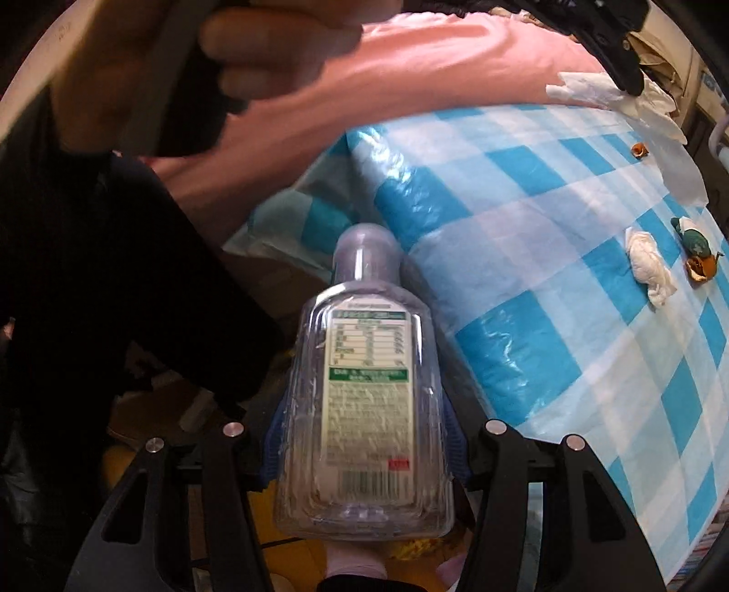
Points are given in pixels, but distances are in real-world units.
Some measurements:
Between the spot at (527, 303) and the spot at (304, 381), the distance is 4.6 in.
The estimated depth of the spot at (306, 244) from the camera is 11.3 in.
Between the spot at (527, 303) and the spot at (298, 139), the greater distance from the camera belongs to the spot at (298, 139).
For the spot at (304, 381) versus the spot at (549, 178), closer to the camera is the spot at (304, 381).
